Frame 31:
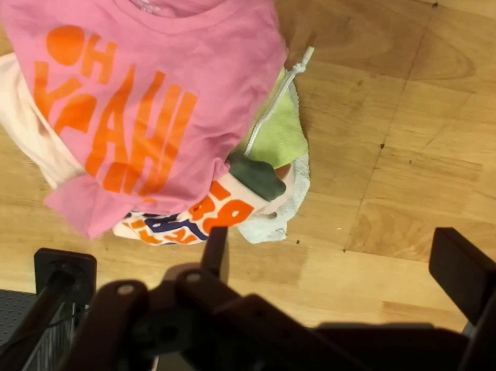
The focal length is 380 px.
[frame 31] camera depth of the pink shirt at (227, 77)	32.5cm.
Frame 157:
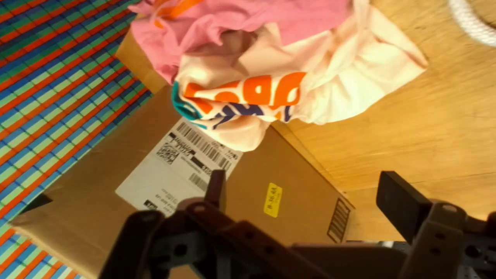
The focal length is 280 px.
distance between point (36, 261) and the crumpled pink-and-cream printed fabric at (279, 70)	69.2cm.
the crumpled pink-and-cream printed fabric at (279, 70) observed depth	30.2cm.
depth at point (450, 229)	9.4cm.
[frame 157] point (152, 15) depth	28.9cm.
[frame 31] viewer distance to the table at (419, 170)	45.8cm.
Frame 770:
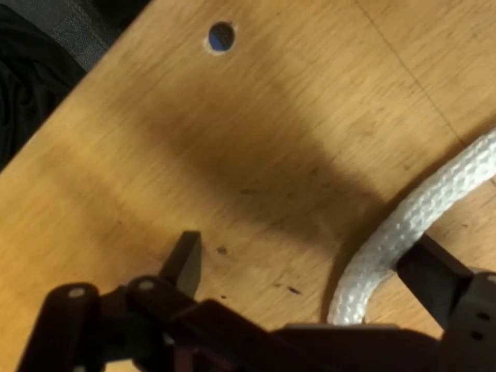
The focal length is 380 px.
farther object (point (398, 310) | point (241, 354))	Point (398, 310).
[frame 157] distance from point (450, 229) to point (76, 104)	83.2cm.
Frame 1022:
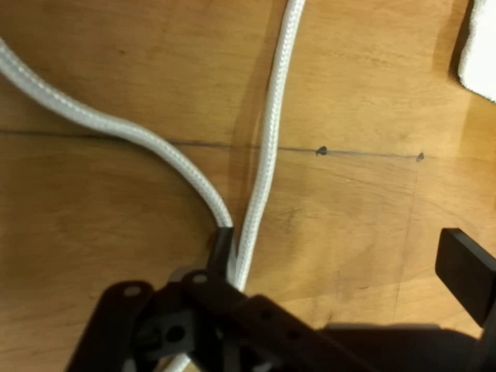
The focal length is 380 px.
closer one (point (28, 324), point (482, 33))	Point (28, 324).
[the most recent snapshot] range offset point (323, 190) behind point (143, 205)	3.5cm.
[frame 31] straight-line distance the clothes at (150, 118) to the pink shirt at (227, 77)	7.9cm.
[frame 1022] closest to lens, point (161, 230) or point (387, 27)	Point (161, 230).
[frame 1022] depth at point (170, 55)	14.3cm.
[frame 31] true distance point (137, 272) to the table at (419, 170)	39.1cm.
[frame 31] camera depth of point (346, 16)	38.1cm.
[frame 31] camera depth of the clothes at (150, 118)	34.2cm.
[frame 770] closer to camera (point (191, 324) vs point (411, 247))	Point (191, 324).
